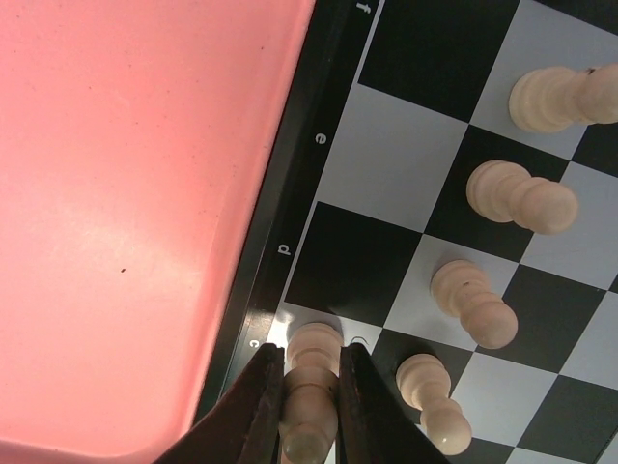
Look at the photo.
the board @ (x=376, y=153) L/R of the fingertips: right
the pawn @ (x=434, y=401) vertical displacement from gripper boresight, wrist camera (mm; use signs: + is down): +15
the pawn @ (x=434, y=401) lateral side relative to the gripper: right
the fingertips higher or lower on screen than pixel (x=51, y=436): higher
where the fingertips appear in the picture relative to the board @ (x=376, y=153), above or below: below
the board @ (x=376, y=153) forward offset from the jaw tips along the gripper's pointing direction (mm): 29
